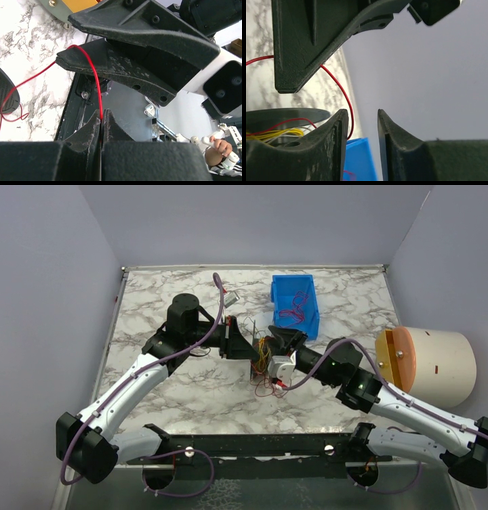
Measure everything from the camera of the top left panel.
Prompt: How far back from the lens is point (68, 122)?
(1) 0.46 meters
(2) 0.13 meters
(3) 0.24 meters
Response: 1

Prompt: Estimate the camera's range to point (189, 167).
(1) 0.03 meters
(2) 0.11 meters
(3) 0.06 meters
Response: 1

Prompt: So how far away from us is point (156, 149) in this picture?
(1) 0.02 meters
(2) 0.03 meters
(3) 0.01 meters
Response: 2

Prompt: Checking: how far is point (189, 167) from point (169, 108)?
(1) 11.46 meters
(2) 2.74 meters
(3) 1.34 meters
(4) 5.60 meters
Response: 2

Prompt: Please identify which of point (19, 15) and point (169, 108) is nearest the camera.
(1) point (169, 108)
(2) point (19, 15)
Response: 2

Prompt: distance camera point (239, 78)
(1) 0.09 meters
(2) 0.15 meters
(3) 0.25 meters
Response: 2

Prompt: What's the z-distance of point (101, 46) from the camera?
(1) 0.09 meters
(2) 0.32 meters
(3) 0.17 meters
Response: 3

